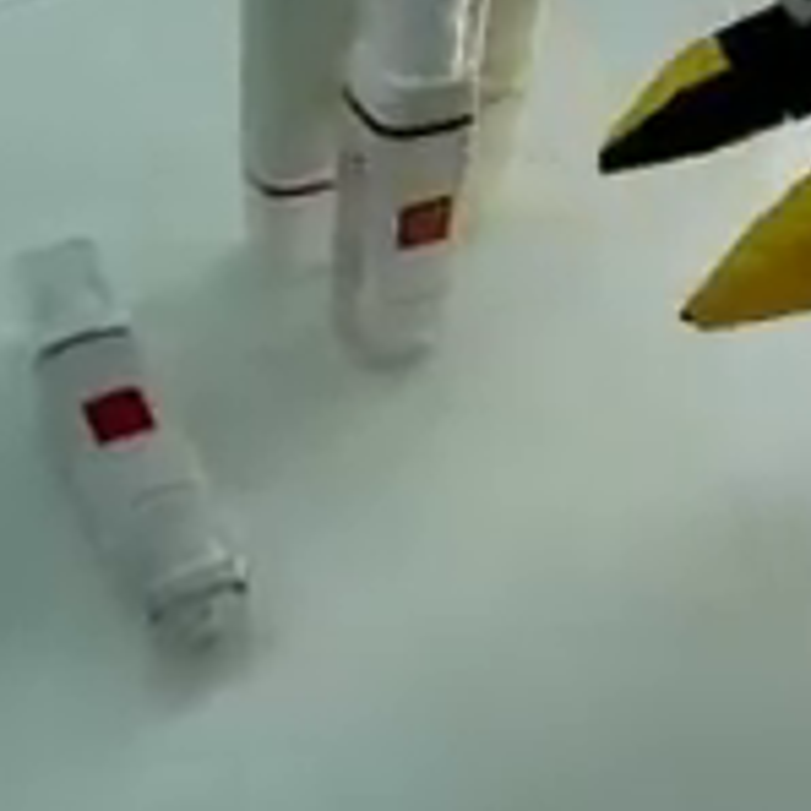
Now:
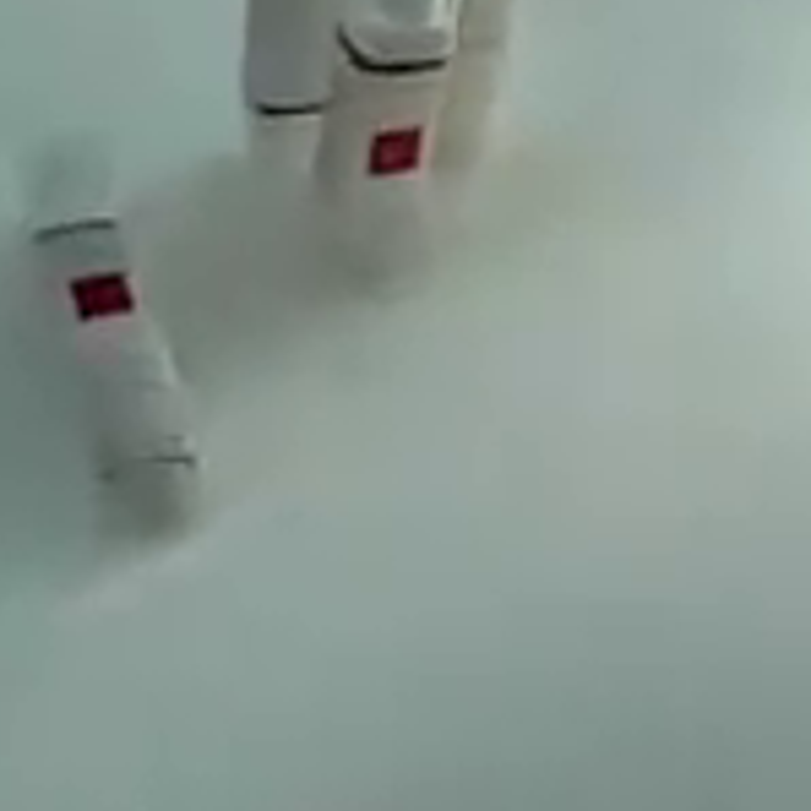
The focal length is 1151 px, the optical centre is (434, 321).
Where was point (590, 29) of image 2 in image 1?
[593, 74]
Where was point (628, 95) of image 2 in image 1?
hidden
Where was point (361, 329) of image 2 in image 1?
[401, 420]
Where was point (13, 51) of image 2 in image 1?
out of view
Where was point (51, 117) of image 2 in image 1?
[38, 222]
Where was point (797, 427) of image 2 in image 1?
out of view
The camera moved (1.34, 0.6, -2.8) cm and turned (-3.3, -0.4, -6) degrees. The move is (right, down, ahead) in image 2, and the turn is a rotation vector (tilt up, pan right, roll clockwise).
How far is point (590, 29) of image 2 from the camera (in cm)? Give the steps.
Same point in image 1: (593, 74)
Lens distortion: too large to triangulate
Depth ≈ 49.6 cm
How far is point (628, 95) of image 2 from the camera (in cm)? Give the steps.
Same point in image 1: hidden, so can't triangulate
Depth ≈ 46.5 cm
